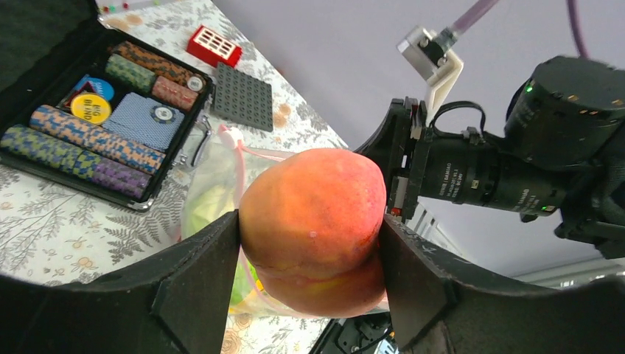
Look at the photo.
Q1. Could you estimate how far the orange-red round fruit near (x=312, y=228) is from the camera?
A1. It's roughly 12.2 centimeters from the lens.

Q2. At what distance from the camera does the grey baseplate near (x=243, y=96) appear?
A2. Close to 65.3 centimeters.

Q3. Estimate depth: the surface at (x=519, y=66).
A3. Somewhere near 53.4 centimeters.

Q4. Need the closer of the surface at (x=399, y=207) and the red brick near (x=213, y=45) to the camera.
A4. That's the surface at (x=399, y=207).

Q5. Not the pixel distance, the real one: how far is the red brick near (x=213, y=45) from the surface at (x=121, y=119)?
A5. 26.4 centimeters

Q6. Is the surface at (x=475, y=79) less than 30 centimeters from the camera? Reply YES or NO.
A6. NO

